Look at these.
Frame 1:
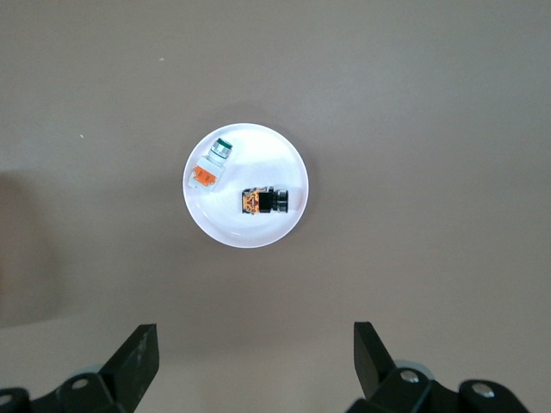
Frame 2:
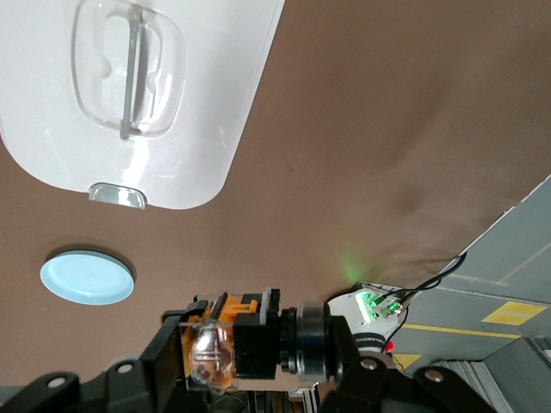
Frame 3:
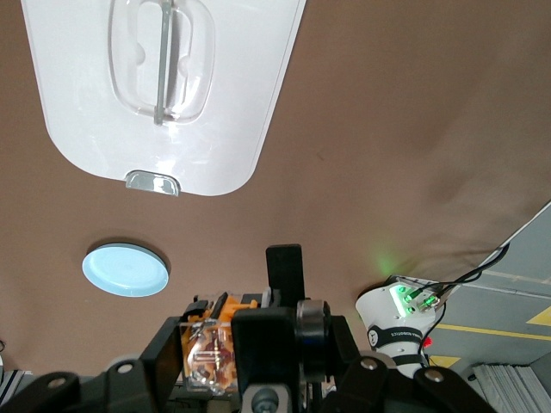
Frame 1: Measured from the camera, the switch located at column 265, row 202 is 48 cm away.
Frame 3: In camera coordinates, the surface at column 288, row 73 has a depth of 49 cm.
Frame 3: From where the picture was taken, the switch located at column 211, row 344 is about 14 cm away.
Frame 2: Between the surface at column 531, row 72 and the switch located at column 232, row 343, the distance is 62 cm.
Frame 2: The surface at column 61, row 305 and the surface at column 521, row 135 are 107 cm apart.
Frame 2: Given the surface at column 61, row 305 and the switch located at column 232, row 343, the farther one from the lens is the surface at column 61, row 305.
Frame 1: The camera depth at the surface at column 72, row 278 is 55 cm.
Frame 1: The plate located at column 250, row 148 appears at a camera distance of 49 cm.
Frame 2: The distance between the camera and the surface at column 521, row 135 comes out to 60 cm.
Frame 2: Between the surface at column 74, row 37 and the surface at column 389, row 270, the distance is 79 cm.
